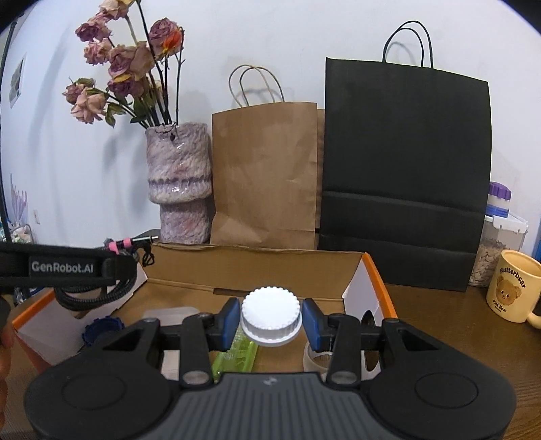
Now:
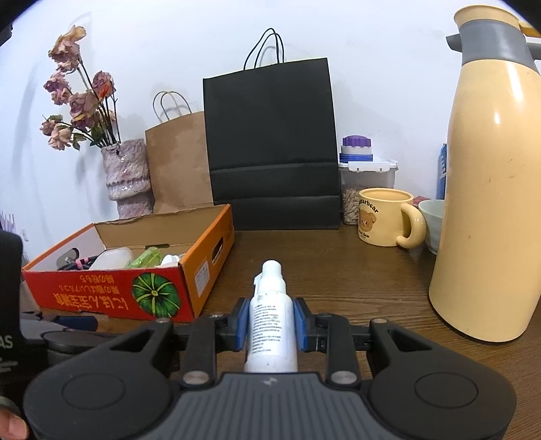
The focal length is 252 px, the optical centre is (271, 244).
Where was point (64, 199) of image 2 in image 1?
[85, 185]
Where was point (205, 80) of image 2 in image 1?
[329, 60]
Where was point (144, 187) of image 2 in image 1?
[205, 191]
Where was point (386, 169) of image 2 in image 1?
[523, 231]
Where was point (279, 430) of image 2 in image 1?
on the gripper
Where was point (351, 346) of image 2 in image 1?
on the gripper
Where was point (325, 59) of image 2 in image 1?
[485, 83]
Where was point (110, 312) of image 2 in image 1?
out of view
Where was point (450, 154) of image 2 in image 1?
out of view
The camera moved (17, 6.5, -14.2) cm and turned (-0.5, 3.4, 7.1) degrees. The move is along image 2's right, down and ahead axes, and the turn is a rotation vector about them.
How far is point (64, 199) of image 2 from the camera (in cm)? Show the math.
Same point in image 1: (85, 185)
Lens distortion: too large to triangulate
Depth by eye ≈ 81.8 cm
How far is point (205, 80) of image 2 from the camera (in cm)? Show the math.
Same point in image 1: (329, 60)
Lens distortion: too large to triangulate
Depth by eye ≈ 42.8 cm
